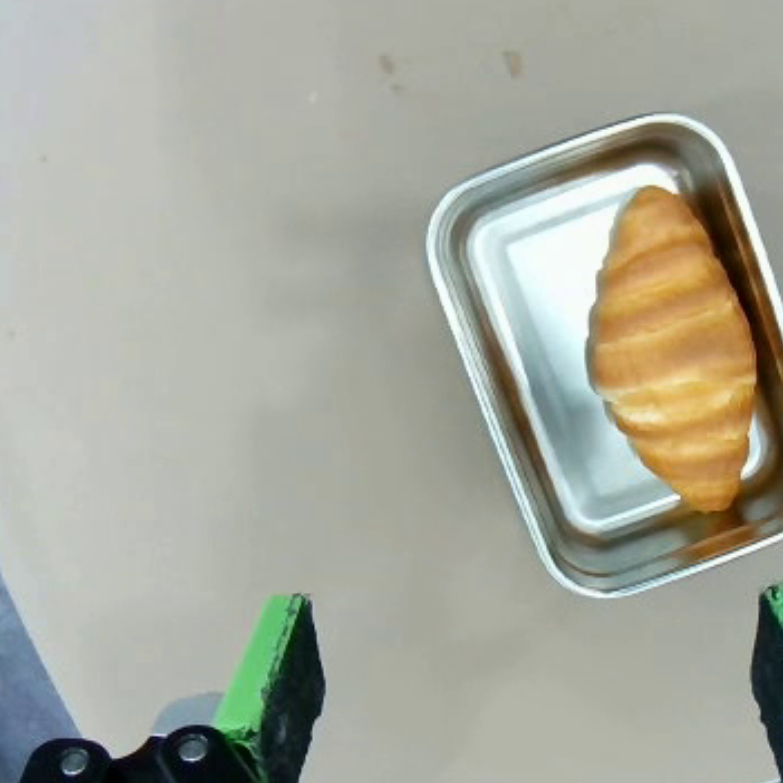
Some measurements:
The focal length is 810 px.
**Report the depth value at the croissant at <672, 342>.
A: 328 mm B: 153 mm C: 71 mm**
A

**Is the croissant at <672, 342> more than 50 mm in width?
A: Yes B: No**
A

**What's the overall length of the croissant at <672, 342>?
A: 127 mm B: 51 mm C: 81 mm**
A

